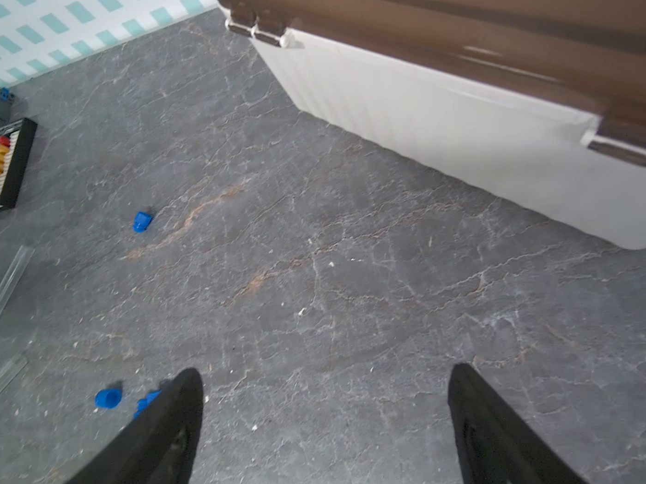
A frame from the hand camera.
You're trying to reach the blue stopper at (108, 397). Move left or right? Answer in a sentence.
Relative to the end effector, the blue stopper at (108, 397) falls on the left.

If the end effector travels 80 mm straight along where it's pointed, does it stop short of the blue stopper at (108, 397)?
Yep.

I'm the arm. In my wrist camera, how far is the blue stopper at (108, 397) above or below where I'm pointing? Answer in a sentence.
Seen from the wrist camera, the blue stopper at (108, 397) sits off the gripper axis vertically, at 195 mm down.

